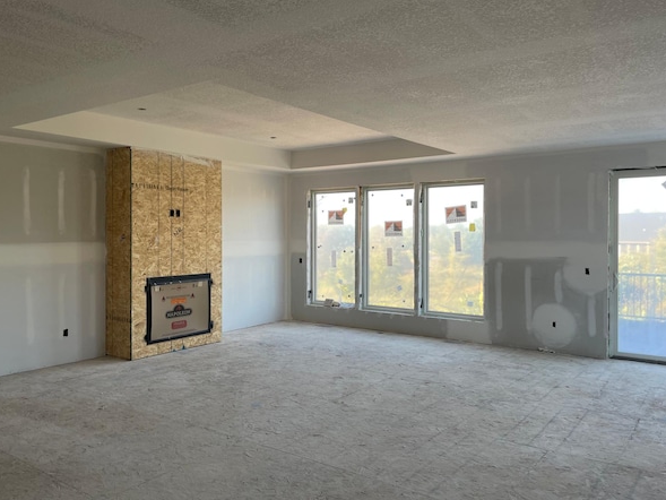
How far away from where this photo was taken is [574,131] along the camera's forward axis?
5.60m

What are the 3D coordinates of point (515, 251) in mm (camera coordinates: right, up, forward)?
(2418, -22, 7257)

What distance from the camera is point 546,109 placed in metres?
4.60

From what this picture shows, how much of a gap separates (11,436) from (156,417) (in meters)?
1.03

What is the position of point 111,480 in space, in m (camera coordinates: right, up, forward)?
(-1.36, -1.41, 3.34)

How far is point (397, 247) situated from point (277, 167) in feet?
7.38

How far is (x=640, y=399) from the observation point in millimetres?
4963

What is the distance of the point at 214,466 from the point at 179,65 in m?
2.55

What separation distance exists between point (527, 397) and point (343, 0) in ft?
13.0

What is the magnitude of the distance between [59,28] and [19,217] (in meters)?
3.78

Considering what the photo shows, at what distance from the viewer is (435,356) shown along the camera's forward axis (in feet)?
21.8

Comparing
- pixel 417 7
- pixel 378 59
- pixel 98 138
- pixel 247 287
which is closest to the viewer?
pixel 417 7

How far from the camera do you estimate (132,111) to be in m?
5.84

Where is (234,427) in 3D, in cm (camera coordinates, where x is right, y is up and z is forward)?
(-76, -138, 424)

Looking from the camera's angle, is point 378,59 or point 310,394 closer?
point 378,59

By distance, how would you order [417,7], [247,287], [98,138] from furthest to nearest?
[247,287]
[98,138]
[417,7]

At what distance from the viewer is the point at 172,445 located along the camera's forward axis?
12.7ft

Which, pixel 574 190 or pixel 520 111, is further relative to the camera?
pixel 574 190

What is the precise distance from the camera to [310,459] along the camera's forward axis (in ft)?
11.9

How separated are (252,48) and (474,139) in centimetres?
361

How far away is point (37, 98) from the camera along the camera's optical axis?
419cm

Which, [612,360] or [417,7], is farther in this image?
[612,360]

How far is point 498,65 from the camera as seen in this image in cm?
340
